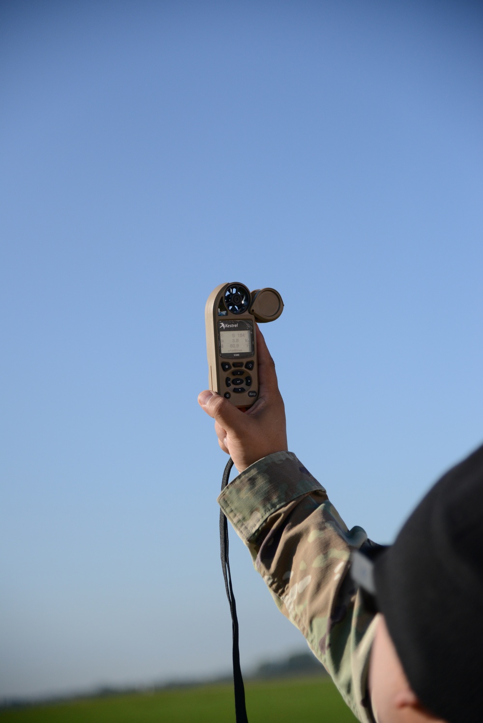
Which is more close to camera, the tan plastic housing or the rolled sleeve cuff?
the rolled sleeve cuff
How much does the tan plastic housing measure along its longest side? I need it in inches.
5.1 in
